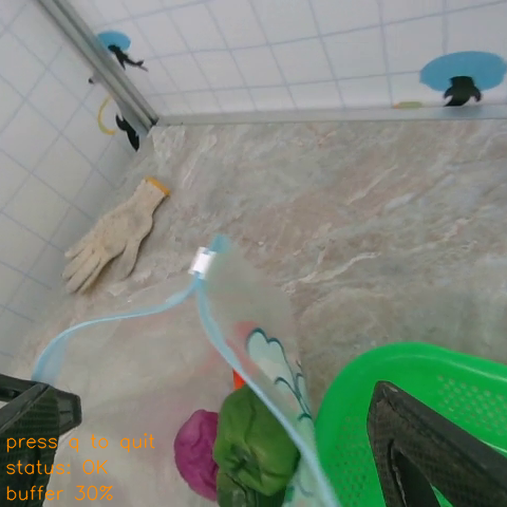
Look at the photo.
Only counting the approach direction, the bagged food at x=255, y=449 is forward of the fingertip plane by 13.4 cm.
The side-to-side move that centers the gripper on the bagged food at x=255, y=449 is 3.3 cm to the right.
